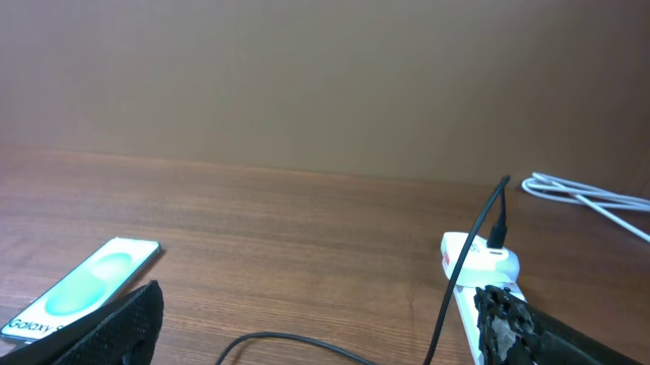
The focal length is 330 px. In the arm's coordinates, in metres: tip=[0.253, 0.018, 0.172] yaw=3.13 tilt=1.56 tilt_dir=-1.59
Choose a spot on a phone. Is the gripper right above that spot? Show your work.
Phone: pixel (88, 287)
Going straight down, the gripper lands: below the image
Error right in the image ≈ -0.229 m
Error up in the image ≈ 0.182 m
Image right, in the arm's axes = (cos(yaw), sin(yaw)) = (cos(3.13), sin(3.13)) = (-1.000, 0.012)
Image up, in the arm's axes = (-sin(yaw), cos(yaw)) = (-0.012, -1.000)
Move = error right * image right + error up * image up = -0.229 * (-1.000, 0.012) + 0.182 * (-0.012, -1.000) = (0.227, -0.185) m
New position = tip + move = (0.253, 0.018) + (0.227, -0.185) = (0.480, -0.167) m
Length of the move = sqrt(0.227^2 + (-0.185)^2) = 0.293 m
Lined up (within 0.02 m)? 0.293 >= 0.02, so no
